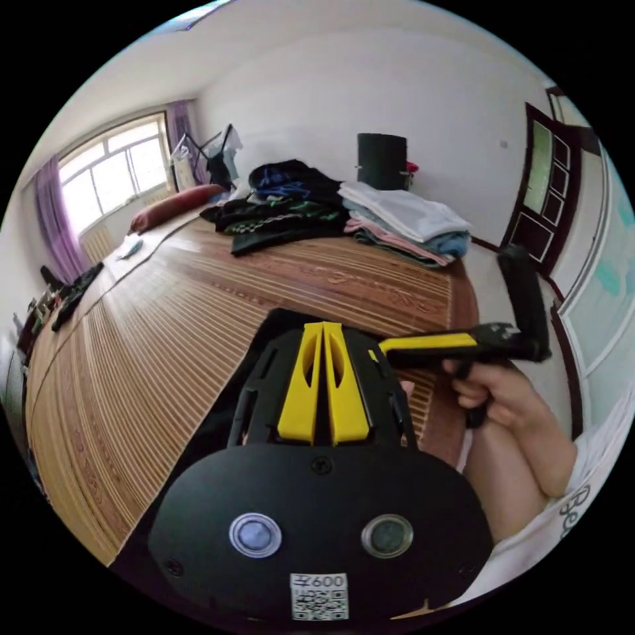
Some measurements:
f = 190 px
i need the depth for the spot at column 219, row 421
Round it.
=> 28 cm.
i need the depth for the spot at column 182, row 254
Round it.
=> 70 cm.
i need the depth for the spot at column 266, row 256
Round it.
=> 60 cm.
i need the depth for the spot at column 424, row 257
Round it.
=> 53 cm.
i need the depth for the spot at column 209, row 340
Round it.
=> 39 cm.
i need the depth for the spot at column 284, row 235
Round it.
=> 65 cm.
